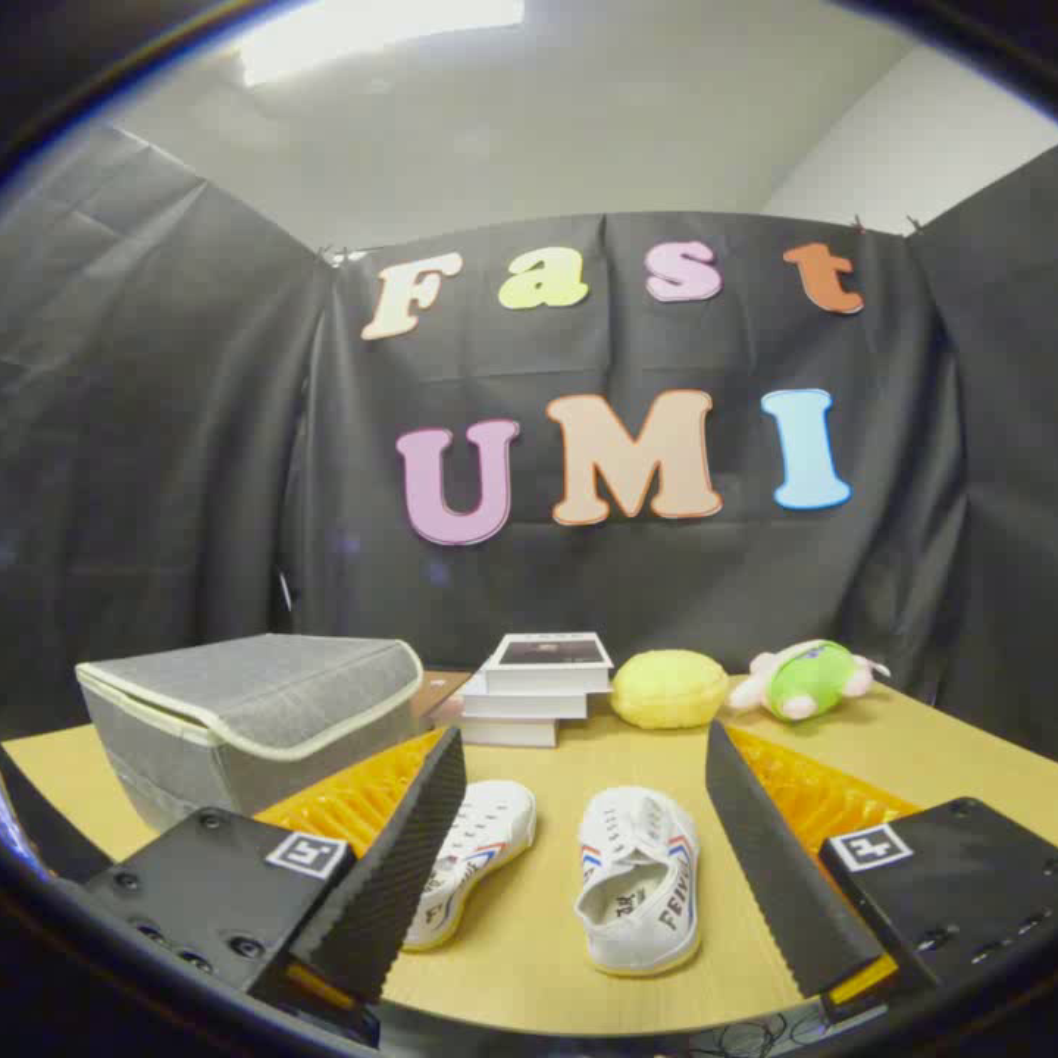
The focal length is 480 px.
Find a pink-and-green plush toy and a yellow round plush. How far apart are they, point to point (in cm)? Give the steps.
Pink-and-green plush toy: at (814, 673), depth ≈ 58.8 cm
Yellow round plush: at (672, 681), depth ≈ 64.2 cm
Gap across the image ≈ 19.1 cm
Depth gap = 64.2 - 58.8 = 5.4 cm
Distance = √(gap across the image² + depth gap²) = √(19.1² + 5.4²) = 19.8 cm
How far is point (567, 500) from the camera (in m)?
1.14
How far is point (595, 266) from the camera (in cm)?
114.7
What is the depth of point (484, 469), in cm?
117.4
